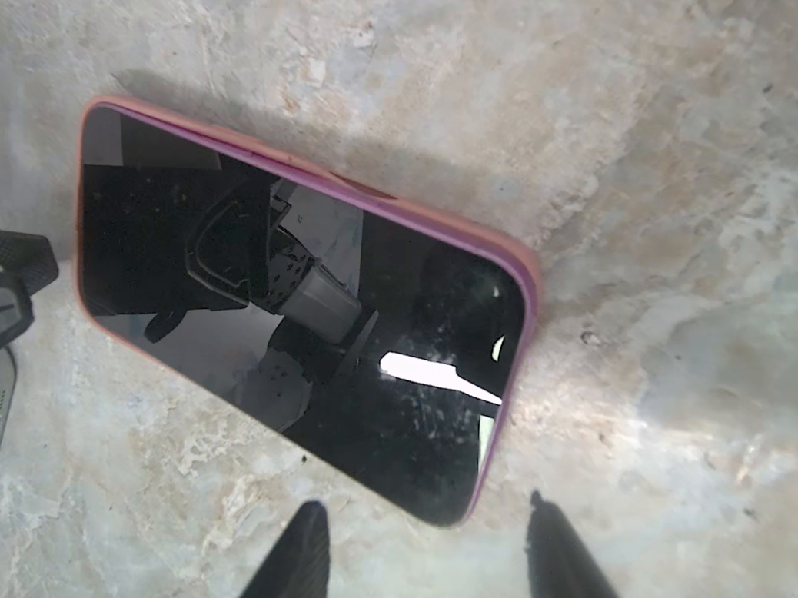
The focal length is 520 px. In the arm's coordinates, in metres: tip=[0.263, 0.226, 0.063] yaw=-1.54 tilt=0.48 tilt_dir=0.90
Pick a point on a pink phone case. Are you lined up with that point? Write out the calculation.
Pink phone case: at (463, 234)
Where the gripper would land: (481, 425)
Gap right in the picture: about -0.005 m
Gap up in the picture: about 0.045 m
Picture right, in the arm's axes = (cos(yaw), sin(yaw)) = (cos(-1.54), sin(-1.54)) = (0.031, -1.000)
Picture up, in the arm's axes = (-sin(yaw), cos(yaw)) = (1.000, 0.031)
Move = gap right * picture right + gap up * picture up = -0.005 * (0.031, -1.000) + 0.045 * (1.000, 0.031) = (0.045, 0.006) m
New position = tip + move = (0.263, 0.226) + (0.045, 0.006) = (0.308, 0.232) m
Length of the move = sqrt(0.045^2 + 0.006^2) = 0.045 m
Lined up (within 0.02 m)? 0.045 >= 0.02, so no
